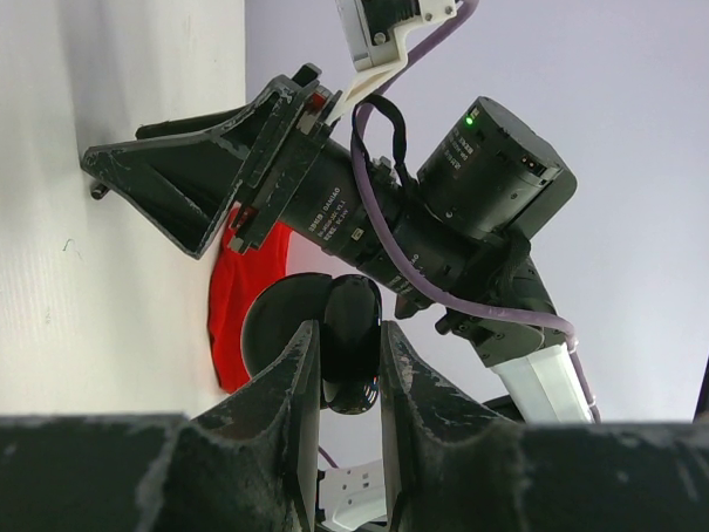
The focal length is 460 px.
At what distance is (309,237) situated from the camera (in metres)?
0.26

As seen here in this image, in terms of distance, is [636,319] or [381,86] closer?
[381,86]

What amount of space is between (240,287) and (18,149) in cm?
36.0

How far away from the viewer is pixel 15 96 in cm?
18.9

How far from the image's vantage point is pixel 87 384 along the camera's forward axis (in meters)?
0.25

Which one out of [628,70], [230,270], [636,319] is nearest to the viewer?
[230,270]

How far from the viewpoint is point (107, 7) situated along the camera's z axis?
0.26m

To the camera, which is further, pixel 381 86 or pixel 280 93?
pixel 381 86

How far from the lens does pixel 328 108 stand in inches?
8.90

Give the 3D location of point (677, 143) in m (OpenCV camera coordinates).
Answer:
(0.564, -0.213, 0.784)

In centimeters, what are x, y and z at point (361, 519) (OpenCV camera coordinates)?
(0.8, 29.2, 52.0)

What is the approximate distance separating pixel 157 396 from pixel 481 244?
0.27m

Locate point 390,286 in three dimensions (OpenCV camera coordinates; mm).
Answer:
(22, 12, 272)

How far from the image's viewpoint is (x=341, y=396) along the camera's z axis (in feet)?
0.47

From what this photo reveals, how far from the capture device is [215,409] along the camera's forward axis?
79 millimetres

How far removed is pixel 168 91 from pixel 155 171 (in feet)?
0.55

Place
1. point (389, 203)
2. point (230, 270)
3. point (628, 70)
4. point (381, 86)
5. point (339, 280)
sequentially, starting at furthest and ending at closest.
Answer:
point (628, 70) > point (230, 270) > point (389, 203) > point (381, 86) > point (339, 280)

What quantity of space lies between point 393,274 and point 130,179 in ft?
0.49

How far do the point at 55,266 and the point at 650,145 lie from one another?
2.932ft

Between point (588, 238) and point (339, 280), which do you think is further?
point (588, 238)

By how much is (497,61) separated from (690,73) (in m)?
0.33

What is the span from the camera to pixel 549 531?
2.9 cm

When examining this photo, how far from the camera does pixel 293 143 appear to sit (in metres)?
0.22
